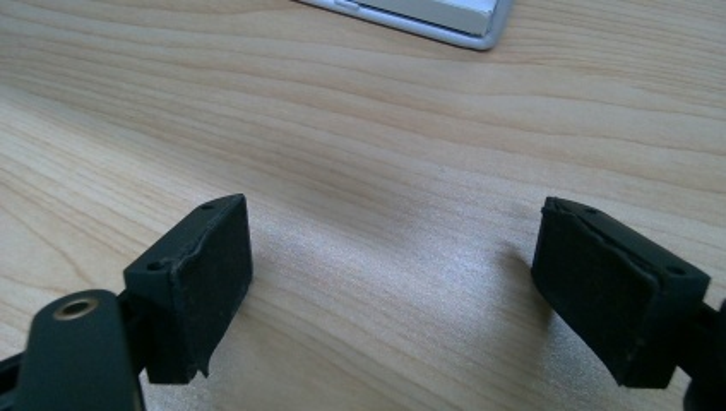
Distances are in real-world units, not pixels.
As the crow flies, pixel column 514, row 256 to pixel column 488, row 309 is 1.8 centimeters.
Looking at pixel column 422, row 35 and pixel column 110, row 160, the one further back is pixel column 422, row 35.
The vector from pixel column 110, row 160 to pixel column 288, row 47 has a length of 7.4 centimeters.
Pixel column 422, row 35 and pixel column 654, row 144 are 9.0 centimeters apart.
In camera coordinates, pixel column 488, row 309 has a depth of 9.9 centimeters.
